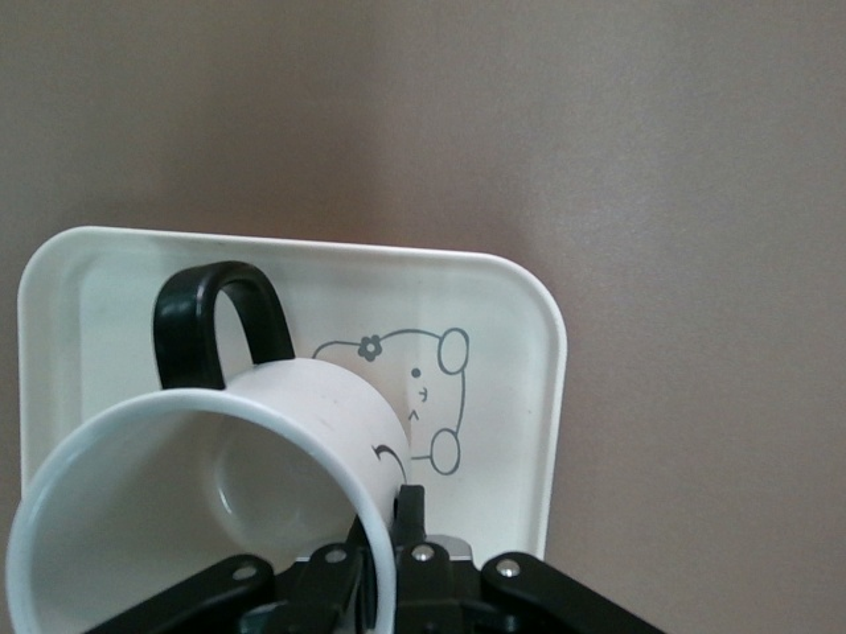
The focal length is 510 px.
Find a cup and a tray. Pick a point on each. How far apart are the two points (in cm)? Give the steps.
Cup: at (198, 472), depth ≈ 20.1 cm
Tray: at (456, 336), depth ≈ 19.9 cm
Gap in the image plane ≈ 11.5 cm
Depth gap = 20.1 − 19.9 = 0.2 cm
Distance = √(gap in the image plane² + depth gap²) = √(11.5² + 0.2²) = 11.5 cm
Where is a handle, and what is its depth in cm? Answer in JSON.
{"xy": [183, 316], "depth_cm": 13.2}
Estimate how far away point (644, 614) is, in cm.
20.6
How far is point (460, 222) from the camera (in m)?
0.195
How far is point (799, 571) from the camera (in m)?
0.196
